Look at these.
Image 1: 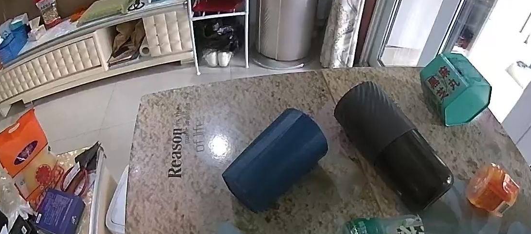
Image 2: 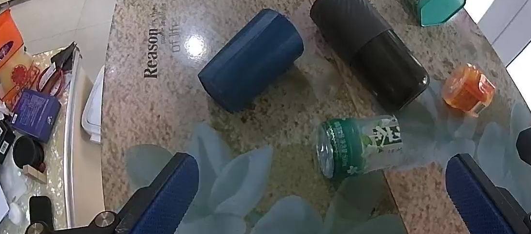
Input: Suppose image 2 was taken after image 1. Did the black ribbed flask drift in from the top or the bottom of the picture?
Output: The bottom.
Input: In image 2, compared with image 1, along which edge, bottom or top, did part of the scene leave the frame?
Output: Top.
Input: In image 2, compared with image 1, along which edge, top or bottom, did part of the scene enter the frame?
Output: Bottom.
